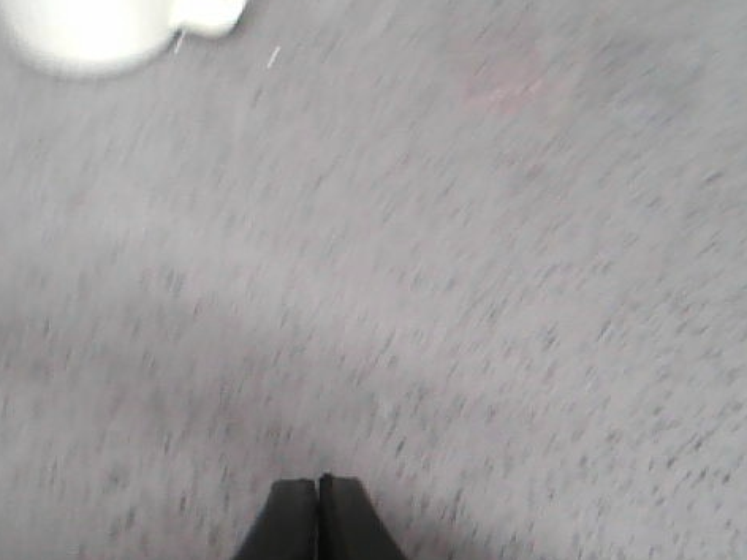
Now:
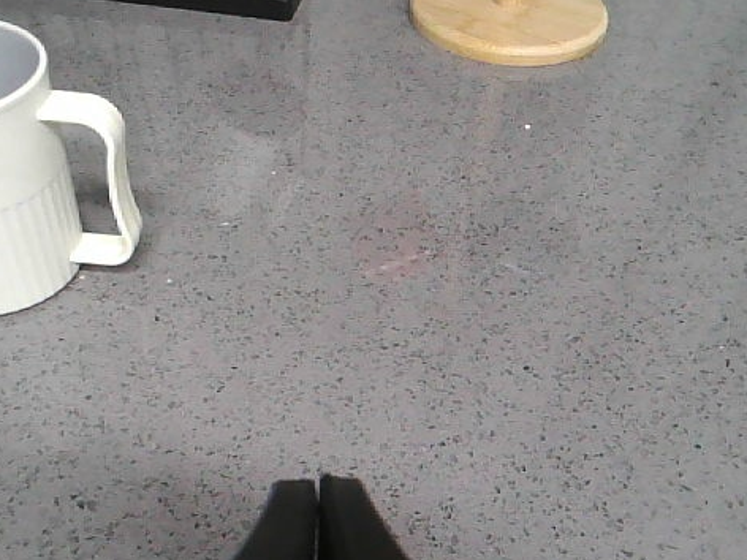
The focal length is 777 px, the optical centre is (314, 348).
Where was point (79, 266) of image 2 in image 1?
[179, 33]
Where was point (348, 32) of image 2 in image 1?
out of view
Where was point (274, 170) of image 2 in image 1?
out of view
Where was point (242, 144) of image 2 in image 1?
out of view
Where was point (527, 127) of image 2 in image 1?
out of view
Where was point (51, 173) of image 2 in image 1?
out of view
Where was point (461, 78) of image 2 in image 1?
out of view
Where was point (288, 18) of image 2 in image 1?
out of view
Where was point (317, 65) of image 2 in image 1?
out of view
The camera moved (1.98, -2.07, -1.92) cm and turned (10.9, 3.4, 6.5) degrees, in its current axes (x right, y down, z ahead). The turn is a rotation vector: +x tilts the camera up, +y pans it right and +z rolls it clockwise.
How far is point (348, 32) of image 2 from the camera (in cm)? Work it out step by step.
Match in image 1: out of view, so can't triangulate
Estimated depth ≈ 52.2 cm
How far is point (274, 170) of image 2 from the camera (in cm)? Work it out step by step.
Match in image 1: out of view, so can't triangulate
Estimated depth ≈ 41.6 cm
